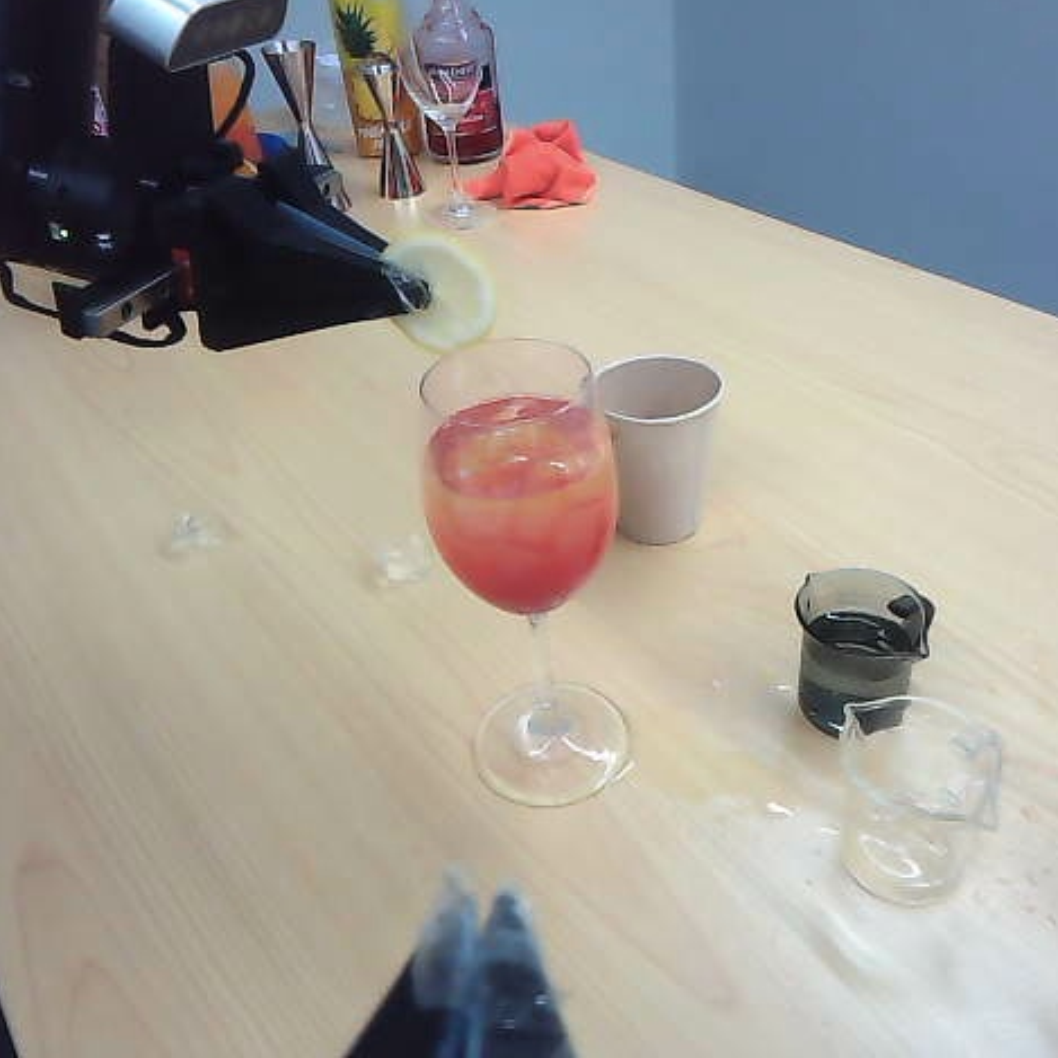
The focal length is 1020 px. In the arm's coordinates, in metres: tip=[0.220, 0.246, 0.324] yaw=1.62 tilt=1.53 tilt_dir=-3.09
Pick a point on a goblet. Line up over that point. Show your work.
Goblet: pixel (519, 506)
Where the gripper would land: below the picture
Gap right in the picture ≈ -0.024 m
Gap up in the picture ≈ 0.247 m
Picture right, in the arm's axes = (cos(yaw), sin(yaw)) = (cos(1.62), sin(1.62)) = (-0.049, 0.999)
Picture up, in the arm's axes = (-sin(yaw), cos(yaw)) = (-0.999, -0.049)
Move = gap right × picture right + gap up × picture up = -0.024 × (-0.049, 0.999) + 0.247 × (-0.999, -0.049) = (-0.246, -0.036) m
Goal = tip + move = (0.220, 0.246) + (-0.246, -0.036) = (-0.026, 0.210) m
Distance to move = √((-0.246)² + (-0.036)²) = 0.249 m
Lined up already (within 0.02 m)? 0.249 ≥ 0.02, so no
